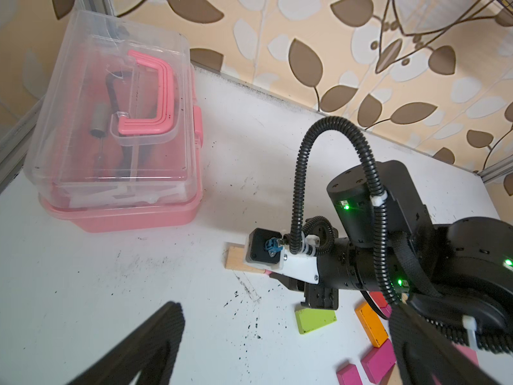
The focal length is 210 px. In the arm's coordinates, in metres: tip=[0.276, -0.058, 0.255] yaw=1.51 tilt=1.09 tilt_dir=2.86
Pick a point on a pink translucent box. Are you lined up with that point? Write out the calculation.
Pink translucent box: pixel (112, 170)
Where the gripper would land if lowered vertically: (218, 332)
Error right in the picture ~ -0.143 m
Error up in the picture ~ 0.131 m
Picture right, in the arm's axes = (cos(yaw), sin(yaw)) = (cos(1.51), sin(1.51)) = (0.061, 0.998)
Picture up, in the arm's axes = (-sin(yaw), cos(yaw)) = (-0.998, 0.061)
Move = error right * picture right + error up * picture up = -0.143 * (0.061, 0.998) + 0.131 * (-0.998, 0.061) = (-0.139, -0.135) m
Target = tip + move = (0.276, -0.058) + (-0.139, -0.135) = (0.137, -0.193) m
Length of the move = sqrt((-0.139)**2 + (-0.135)**2) = 0.194 m
Lined up (within 0.02 m)? 0.194 >= 0.02, so no
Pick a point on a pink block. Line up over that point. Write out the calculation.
Pink block: pixel (379, 360)
Where the gripper would land if lowered vertically: (218, 332)
Error right in the picture ~ 0.244 m
Error up in the picture ~ -0.033 m
Picture right, in the arm's axes = (cos(yaw), sin(yaw)) = (cos(1.51), sin(1.51)) = (0.061, 0.998)
Picture up, in the arm's axes = (-sin(yaw), cos(yaw)) = (-0.998, 0.061)
Move = error right * picture right + error up * picture up = 0.244 * (0.061, 0.998) + (-0.033) * (-0.998, 0.061) = (0.048, 0.241) m
Target = tip + move = (0.276, -0.058) + (0.048, 0.241) = (0.324, 0.183) m
Length of the move = sqrt(0.048**2 + 0.241**2) = 0.246 m
Lined up before moving (within 0.02 m)? 0.246 >= 0.02, so no
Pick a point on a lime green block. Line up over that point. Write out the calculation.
Lime green block: pixel (313, 318)
Where the gripper would land if lowered vertically: (218, 332)
Error right in the picture ~ 0.133 m
Error up in the picture ~ 0.017 m
Picture right, in the arm's axes = (cos(yaw), sin(yaw)) = (cos(1.51), sin(1.51)) = (0.061, 0.998)
Picture up, in the arm's axes = (-sin(yaw), cos(yaw)) = (-0.998, 0.061)
Move = error right * picture right + error up * picture up = 0.133 * (0.061, 0.998) + 0.017 * (-0.998, 0.061) = (-0.009, 0.134) m
Target = tip + move = (0.276, -0.058) + (-0.009, 0.134) = (0.267, 0.076) m
Length of the move = sqrt((-0.009)**2 + 0.134**2) = 0.134 m
Lined up before moving (within 0.02 m)? 0.134 >= 0.02, so no
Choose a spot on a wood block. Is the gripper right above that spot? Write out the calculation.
Wood block: pixel (368, 318)
Where the gripper would land if lowered vertically: (218, 332)
Error right in the picture ~ 0.237 m
Error up in the picture ~ 0.019 m
Picture right, in the arm's axes = (cos(yaw), sin(yaw)) = (cos(1.51), sin(1.51)) = (0.061, 0.998)
Picture up, in the arm's axes = (-sin(yaw), cos(yaw)) = (-0.998, 0.061)
Move = error right * picture right + error up * picture up = 0.237 * (0.061, 0.998) + 0.019 * (-0.998, 0.061) = (-0.005, 0.238) m
Target = tip + move = (0.276, -0.058) + (-0.005, 0.238) = (0.271, 0.180) m
Length of the move = sqrt((-0.005)**2 + 0.238**2) = 0.238 m
Lined up (within 0.02 m)? 0.238 >= 0.02, so no
